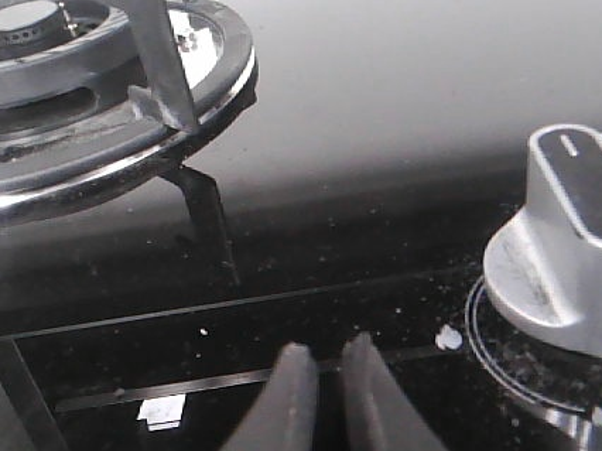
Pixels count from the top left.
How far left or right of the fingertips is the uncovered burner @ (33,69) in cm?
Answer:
11.1cm to the left to line up with the uncovered burner @ (33,69).
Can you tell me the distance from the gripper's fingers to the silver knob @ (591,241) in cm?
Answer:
Estimated at 6.5cm.
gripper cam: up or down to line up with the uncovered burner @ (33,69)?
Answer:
Up in the wrist-cam view.
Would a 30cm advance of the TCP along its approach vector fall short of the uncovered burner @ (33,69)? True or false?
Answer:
False
